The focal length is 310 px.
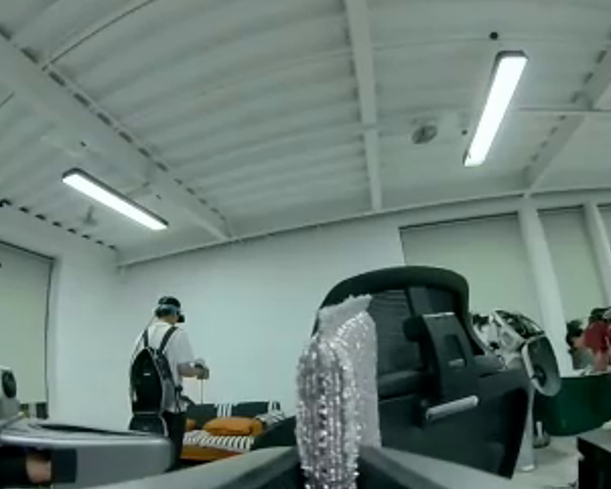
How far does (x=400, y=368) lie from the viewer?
1.271 ft

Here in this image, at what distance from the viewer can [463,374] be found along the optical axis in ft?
1.147

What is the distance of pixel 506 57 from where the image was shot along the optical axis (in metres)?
1.481

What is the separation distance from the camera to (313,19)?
1.640 meters

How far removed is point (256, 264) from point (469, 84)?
115.04 inches

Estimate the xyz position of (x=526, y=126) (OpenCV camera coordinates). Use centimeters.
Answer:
(203.9, -119.5, 245.0)

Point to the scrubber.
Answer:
(337, 455)

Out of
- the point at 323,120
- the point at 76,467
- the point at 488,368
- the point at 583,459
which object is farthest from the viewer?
the point at 323,120

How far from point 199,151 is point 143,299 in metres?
2.431

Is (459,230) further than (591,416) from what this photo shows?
Yes

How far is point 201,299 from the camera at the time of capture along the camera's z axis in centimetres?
380.9

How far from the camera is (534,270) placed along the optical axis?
303.3 centimetres

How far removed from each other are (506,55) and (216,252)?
3622 millimetres

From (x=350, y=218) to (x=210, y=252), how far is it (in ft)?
6.120

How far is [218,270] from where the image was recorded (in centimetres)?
389.1

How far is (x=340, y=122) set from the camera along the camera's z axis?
247.7cm

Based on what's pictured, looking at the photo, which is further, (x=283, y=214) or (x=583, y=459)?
(x=283, y=214)

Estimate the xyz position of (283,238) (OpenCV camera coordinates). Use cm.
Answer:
(-27.7, -7.9, 383.4)
